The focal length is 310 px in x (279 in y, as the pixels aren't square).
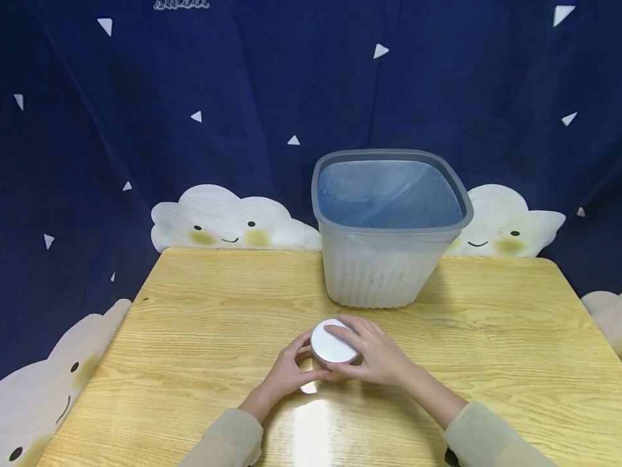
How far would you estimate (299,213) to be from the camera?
2.395 ft

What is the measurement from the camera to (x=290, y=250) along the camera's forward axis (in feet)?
2.687

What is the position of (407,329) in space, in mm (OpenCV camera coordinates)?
(199, 219, 641)

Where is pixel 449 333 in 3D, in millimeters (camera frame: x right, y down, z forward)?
(278, 223, 630)

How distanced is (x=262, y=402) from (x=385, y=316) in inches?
12.26

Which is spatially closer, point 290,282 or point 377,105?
point 377,105

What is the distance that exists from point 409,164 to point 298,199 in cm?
24.7

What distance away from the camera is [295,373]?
1.658ft

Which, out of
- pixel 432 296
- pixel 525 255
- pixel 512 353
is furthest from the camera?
pixel 525 255

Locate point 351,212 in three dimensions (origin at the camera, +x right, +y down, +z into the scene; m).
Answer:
(0.088, -0.050, 0.685)

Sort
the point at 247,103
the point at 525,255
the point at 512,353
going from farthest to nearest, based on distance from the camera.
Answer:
the point at 525,255 → the point at 512,353 → the point at 247,103

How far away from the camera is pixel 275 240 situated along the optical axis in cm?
80.0

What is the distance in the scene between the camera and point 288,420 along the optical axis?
20.54 inches

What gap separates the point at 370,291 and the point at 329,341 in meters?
0.148

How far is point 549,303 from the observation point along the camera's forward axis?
67.6cm

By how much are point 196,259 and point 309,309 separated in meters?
0.340

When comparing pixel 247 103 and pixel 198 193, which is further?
pixel 198 193

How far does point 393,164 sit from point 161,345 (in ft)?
2.033

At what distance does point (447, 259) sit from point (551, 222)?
0.226 metres

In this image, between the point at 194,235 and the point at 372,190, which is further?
the point at 194,235

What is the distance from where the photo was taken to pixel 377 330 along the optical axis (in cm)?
49.5

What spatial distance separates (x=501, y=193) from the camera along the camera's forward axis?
0.637 meters

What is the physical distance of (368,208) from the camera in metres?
0.689
